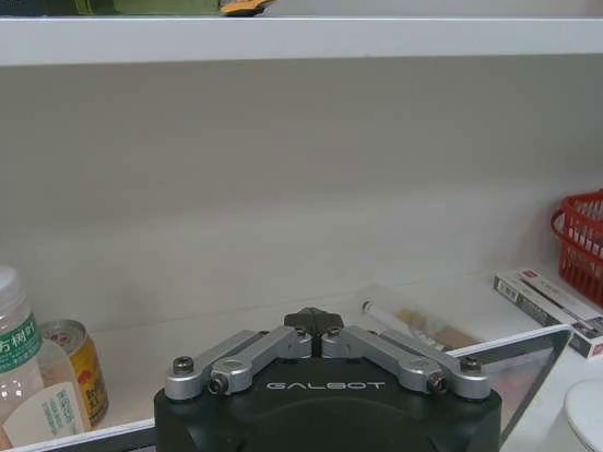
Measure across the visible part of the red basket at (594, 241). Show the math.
Actual span ≈ 15.8 cm
Edge pixels: (594, 192), (594, 301)
Span in pixels = 301 - 192 = 109 px
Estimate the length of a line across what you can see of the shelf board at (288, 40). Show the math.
Actual span ≈ 1.7 cm
Edge pixels: (288, 17), (288, 57)
Span in pixels = 57 - 17 = 40 px
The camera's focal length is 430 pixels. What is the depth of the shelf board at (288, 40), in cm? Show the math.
Depth = focal length × actual span / span in pixels = 430 × 1.7 / 40 = 18.3 cm
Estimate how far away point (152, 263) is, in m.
0.499
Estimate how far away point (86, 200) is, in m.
0.449
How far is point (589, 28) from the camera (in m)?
0.237
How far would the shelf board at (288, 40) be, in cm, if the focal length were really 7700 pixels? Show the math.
Depth = focal length × actual span / span in pixels = 7700 × 1.7 / 40 = 327.2 cm
